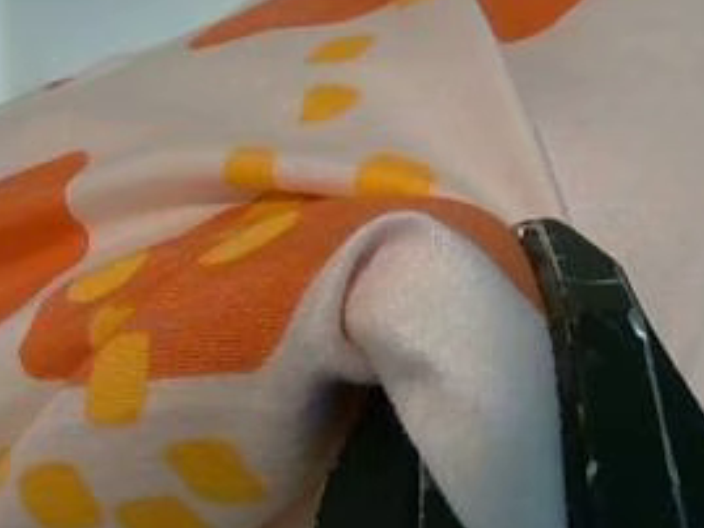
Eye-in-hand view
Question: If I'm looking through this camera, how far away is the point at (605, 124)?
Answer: about 12.8cm

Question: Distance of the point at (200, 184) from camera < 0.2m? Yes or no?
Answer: yes

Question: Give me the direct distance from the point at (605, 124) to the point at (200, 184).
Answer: about 4.9cm

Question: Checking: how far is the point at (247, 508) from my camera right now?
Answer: about 9.1cm

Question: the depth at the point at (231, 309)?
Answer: about 8.5cm

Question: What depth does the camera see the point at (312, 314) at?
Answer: about 7.9cm

